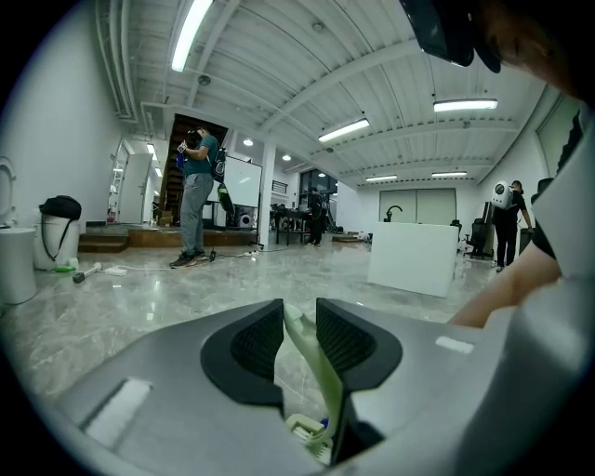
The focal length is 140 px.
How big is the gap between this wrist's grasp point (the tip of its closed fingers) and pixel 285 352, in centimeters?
50.3

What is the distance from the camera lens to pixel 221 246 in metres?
2.49

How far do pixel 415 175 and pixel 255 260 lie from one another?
246.79 inches

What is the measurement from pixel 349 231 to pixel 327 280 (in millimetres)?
5690

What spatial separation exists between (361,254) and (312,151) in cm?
339.6

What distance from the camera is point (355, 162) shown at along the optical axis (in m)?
4.37

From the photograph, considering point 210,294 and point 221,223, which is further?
point 221,223

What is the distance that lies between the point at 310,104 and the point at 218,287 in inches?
128.42

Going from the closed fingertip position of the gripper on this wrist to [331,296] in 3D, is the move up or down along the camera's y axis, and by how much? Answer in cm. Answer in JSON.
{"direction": "down", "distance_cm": 38.5}

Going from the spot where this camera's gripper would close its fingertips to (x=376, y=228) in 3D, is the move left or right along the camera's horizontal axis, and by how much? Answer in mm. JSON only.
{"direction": "right", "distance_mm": 679}

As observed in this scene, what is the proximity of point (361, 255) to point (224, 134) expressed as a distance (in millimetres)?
4242

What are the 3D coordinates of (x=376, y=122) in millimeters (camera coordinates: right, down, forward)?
(1671, -2411, 2324)

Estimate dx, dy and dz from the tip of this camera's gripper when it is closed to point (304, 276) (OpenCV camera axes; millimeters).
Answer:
(36, 356, 1172)

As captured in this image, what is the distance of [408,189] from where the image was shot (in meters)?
4.90

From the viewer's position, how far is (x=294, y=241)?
4.08 m

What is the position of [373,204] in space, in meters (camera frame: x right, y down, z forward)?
(3.249, -1.252, 5.713)

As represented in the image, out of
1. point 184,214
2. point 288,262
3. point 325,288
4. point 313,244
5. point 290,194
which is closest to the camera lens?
point 325,288

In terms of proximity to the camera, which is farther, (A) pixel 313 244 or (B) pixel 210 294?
(A) pixel 313 244

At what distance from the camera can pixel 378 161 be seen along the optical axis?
13.142 ft

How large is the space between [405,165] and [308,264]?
4745 mm

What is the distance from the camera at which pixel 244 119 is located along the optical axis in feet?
8.24

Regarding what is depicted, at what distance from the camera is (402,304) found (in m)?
0.75

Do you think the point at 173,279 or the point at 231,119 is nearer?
the point at 173,279

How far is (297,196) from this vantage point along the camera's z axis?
6.08m

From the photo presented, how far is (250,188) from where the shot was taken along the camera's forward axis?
2.60 meters

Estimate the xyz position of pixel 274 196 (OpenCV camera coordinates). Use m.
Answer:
(-1.105, -1.617, 5.988)

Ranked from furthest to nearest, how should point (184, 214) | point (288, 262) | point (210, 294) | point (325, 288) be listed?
point (288, 262) → point (184, 214) → point (325, 288) → point (210, 294)
